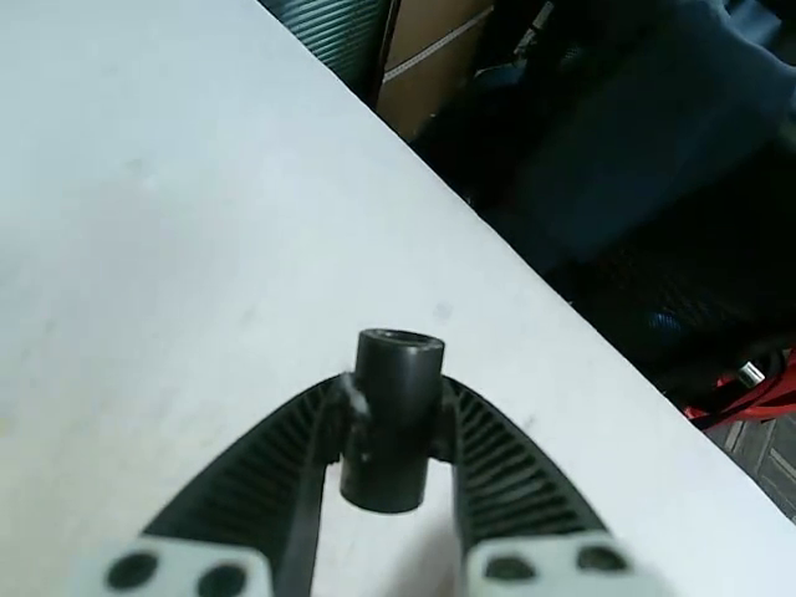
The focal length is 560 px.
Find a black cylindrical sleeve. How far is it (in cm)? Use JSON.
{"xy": [396, 435], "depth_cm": 12.4}
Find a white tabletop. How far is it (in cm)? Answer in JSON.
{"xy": [149, 224], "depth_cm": 38.2}
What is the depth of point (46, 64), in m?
0.405
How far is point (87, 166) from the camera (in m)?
0.385
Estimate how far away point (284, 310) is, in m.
0.390
